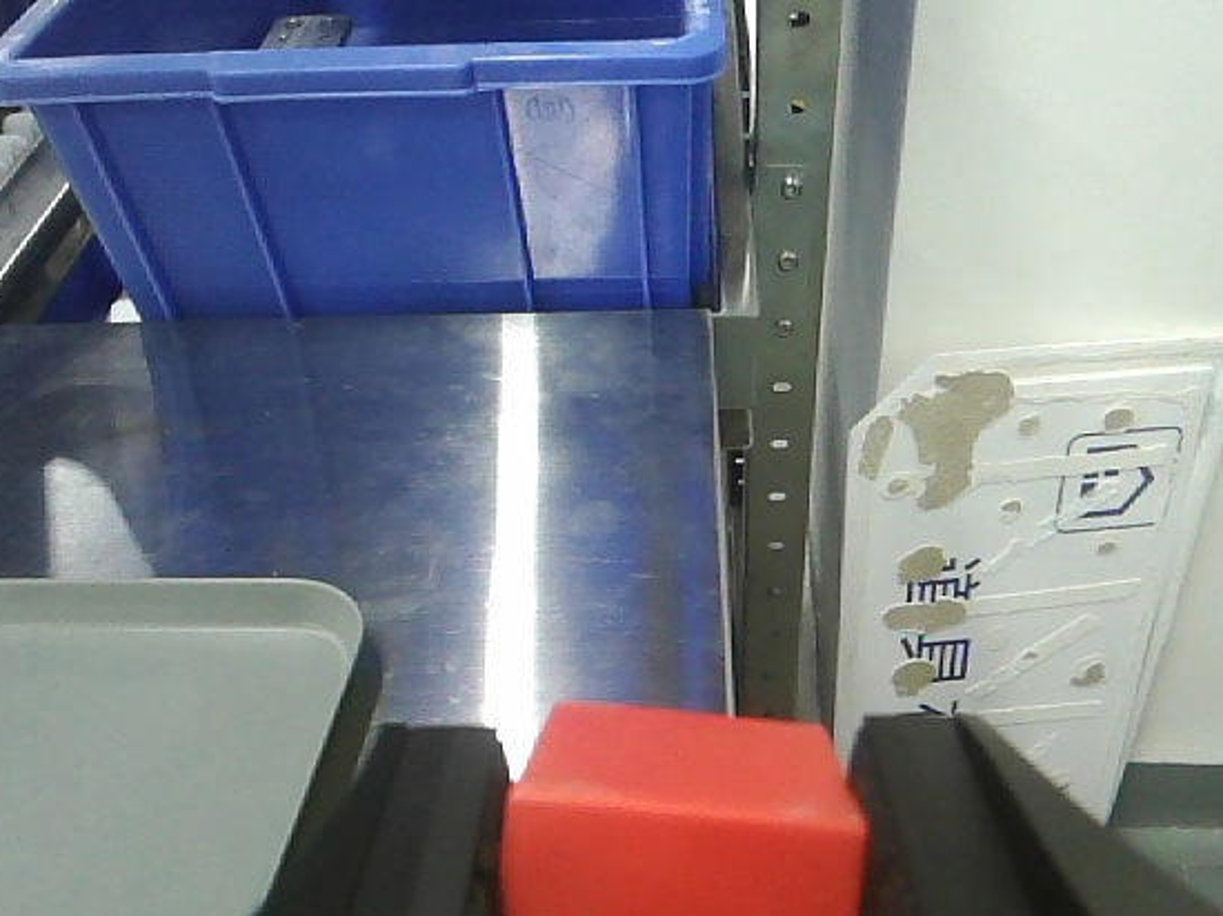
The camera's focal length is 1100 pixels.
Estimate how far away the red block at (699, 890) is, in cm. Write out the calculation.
Actual size ≈ 3.1 cm
Edge pixels: (501, 882), (859, 898)
Apparent size = √((859 − 501)² + (898 − 882)²) = 358 px
Distance from the camera = focal length × actual size ÷ apparent size = 1100 × 3.1 ÷ 358 = 9.5 cm
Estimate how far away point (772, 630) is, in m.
0.95
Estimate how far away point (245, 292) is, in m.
0.62
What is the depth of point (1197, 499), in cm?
95.2
